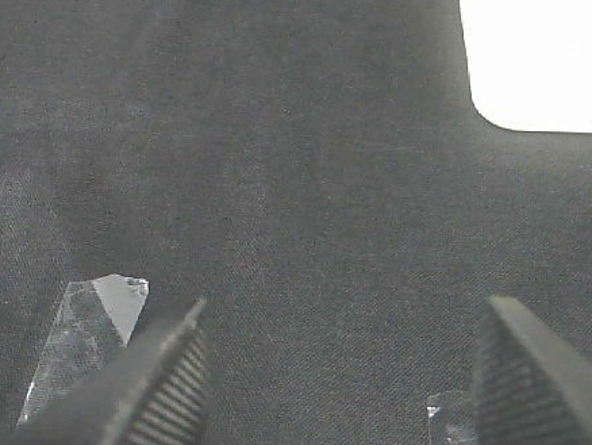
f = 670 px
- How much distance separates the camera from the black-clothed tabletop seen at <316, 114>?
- 48.6cm
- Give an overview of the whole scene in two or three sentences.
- A dark, woven cloth fills most of the view, with the two fingers of an open gripper coming in from the bottom left and bottom right. Shiny, transparent strips that look like tape lie on the cloth near the fingers. A bright white object with a rounded corner is partly visible at the upper right.
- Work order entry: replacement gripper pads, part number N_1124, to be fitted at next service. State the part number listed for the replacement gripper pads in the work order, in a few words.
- Part number N_1124
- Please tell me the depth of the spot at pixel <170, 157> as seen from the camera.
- 46.4cm
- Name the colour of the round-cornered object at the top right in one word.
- White
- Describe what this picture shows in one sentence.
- Two ridged gripper fingers reach over a dark grey fabric surface with pieces of clear tape or film on it and a bright white object in the top right corner.
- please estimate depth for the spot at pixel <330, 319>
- 39.1cm
